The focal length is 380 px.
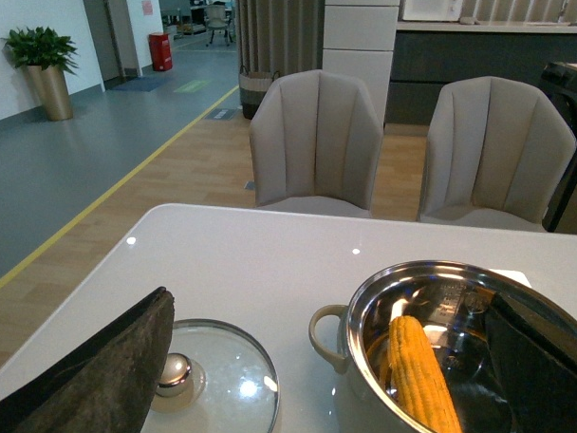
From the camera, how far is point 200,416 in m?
0.43

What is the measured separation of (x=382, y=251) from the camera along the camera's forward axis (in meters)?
0.73

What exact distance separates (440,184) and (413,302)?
105.8 cm

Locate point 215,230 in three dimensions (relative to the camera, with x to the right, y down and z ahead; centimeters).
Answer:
(-15.1, 2.9, 79.2)

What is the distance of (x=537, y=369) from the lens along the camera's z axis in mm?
80

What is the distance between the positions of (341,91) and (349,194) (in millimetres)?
388

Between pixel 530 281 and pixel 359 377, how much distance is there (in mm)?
488

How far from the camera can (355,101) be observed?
4.525 ft

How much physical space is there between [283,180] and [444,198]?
24.91 inches

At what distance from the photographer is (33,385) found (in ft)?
0.21

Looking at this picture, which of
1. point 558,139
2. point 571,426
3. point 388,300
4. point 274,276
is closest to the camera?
point 571,426

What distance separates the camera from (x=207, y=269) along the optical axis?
68.5cm

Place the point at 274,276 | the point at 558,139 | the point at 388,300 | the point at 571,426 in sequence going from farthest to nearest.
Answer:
1. the point at 558,139
2. the point at 274,276
3. the point at 388,300
4. the point at 571,426

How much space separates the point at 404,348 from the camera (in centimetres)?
38.6

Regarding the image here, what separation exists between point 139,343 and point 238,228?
0.72 meters

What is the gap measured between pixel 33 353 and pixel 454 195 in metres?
1.40

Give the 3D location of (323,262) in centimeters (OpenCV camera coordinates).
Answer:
(6.4, 8.6, 70.2)

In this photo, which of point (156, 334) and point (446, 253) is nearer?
point (156, 334)

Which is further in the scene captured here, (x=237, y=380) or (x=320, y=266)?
(x=320, y=266)

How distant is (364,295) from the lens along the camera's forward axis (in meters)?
0.42

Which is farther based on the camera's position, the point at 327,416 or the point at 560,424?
the point at 327,416

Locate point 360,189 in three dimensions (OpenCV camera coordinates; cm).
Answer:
(27.7, -10.4, 146.4)

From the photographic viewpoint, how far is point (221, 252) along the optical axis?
72.8 cm
